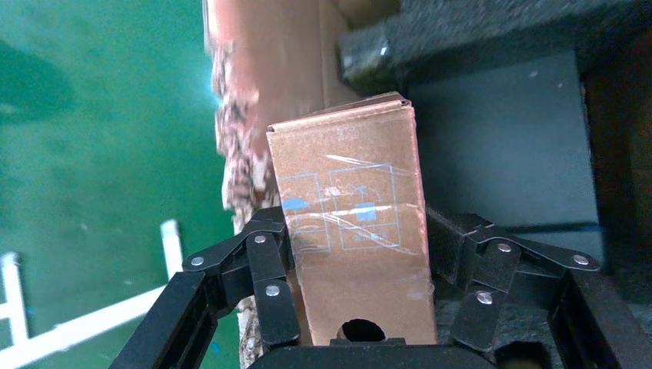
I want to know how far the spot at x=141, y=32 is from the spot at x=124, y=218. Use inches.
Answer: 9.6 inches
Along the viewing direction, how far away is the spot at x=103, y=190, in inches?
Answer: 17.8 inches
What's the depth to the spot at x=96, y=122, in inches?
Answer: 17.5 inches
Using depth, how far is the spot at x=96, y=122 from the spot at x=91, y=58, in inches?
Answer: 3.3 inches
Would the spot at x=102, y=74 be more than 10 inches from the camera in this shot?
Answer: Yes
